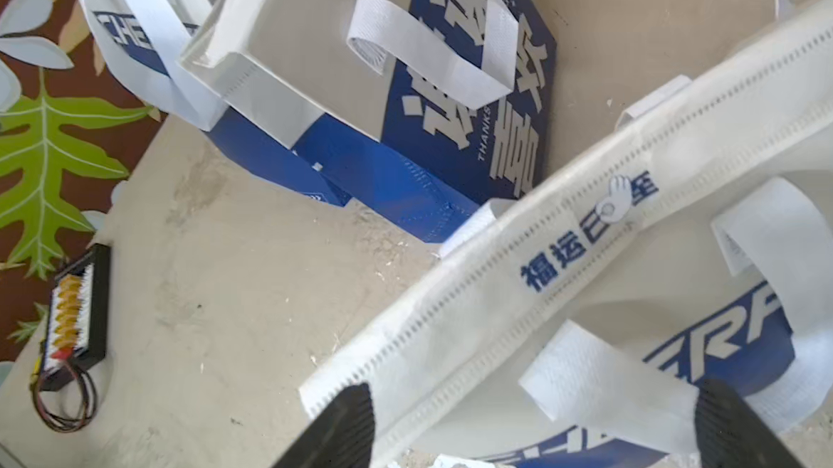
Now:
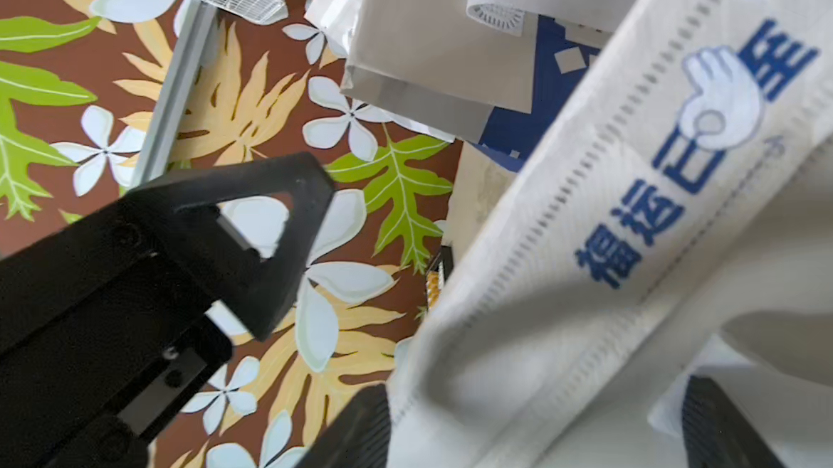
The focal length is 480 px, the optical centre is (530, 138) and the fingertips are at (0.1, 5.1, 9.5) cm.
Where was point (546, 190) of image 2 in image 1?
[521, 227]
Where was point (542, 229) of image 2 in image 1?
[509, 250]
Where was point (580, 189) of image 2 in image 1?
[539, 230]
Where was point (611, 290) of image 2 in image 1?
[535, 292]
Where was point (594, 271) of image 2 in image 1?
[528, 280]
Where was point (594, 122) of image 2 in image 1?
[562, 196]
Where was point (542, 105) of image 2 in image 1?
[389, 138]
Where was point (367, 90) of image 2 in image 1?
[207, 71]
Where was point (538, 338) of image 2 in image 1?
[481, 320]
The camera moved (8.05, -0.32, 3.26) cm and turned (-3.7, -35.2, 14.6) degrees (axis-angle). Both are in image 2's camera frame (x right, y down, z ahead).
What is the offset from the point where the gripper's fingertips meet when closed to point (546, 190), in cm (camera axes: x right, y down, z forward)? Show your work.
Same point in image 1: (521, 227)
Lens distortion: small
Without the rotation = (521, 227) rotated by (3.7, 35.2, -14.6) degrees = (876, 166)
Parallax in x = 876 - 546 = 330 px
Pixels from centre = 876 - 530 = 346 px
Depth = (focal length * move right - pixels from centre * move ahead) / parallax = (480 * 8.05 - 346 * 3.26) / 330 = (3864 - 1127.96) / 330 = 2736.04 / 330 = 8.3 cm
Right of the camera = (x - centre x) * depth / focal length = (546 - 530) * 8.3 / 480 = 0.3 cm
Down from the camera = (y - centre y) * depth / focal length = (190 - 138) * 8.3 / 480 = 0.9 cm
From the fingertips = (right, down, depth) - fingertips = (0.3, 0.9, 8.3) - (0.1, 5.1, 9.5) = (0.2, -4.2, -1.2) cm
Between the fingers? no
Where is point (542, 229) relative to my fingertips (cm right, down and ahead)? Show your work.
Same point in image 1: (509, 250)
Lens distortion: small
Without the rotation = (509, 250) rotated by (3.7, 35.2, -14.6) degrees = (866, 195)
Parallax in x = 866 - 542 = 324 px
Pixels from centre = 866 - 530 = 336 px
Depth = (focal length * move right - pixels from centre * move ahead) / parallax = (480 * 8.05 - 336 * 3.26) / 324 = (3864 - 1095.36) / 324 = 2768.64 / 324 = 8.5 cm
Right of the camera = (x - centre x) * depth / focal length = (542 - 530) * 8.5 / 480 = 0.2 cm
Down from the camera = (y - centre y) * depth / focal length = (229 - 138) * 8.5 / 480 = 1.6 cm
From the fingertips = (right, down, depth) - fingertips = (0.2, 1.6, 8.5) - (0.1, 5.1, 9.5) = (0.1, -3.5, -1.0) cm
Between the fingers? no
